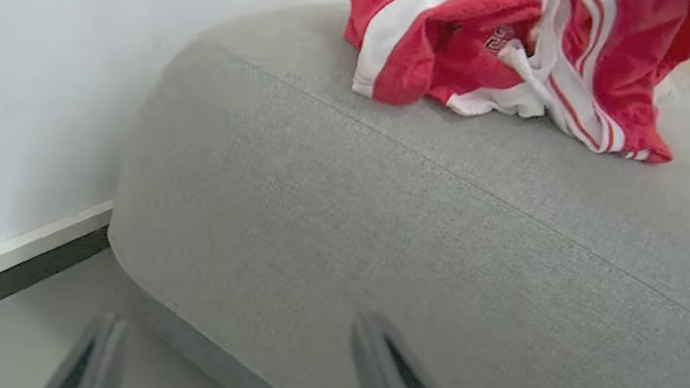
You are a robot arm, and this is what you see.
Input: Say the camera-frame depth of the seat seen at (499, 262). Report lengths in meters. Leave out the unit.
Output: 0.368
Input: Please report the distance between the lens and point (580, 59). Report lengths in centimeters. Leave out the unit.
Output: 41.9
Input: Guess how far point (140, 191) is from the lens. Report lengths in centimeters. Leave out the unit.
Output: 45.9
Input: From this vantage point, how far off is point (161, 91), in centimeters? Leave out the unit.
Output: 45.0
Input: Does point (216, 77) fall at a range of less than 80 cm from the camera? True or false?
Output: True
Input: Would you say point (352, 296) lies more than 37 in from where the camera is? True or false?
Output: False
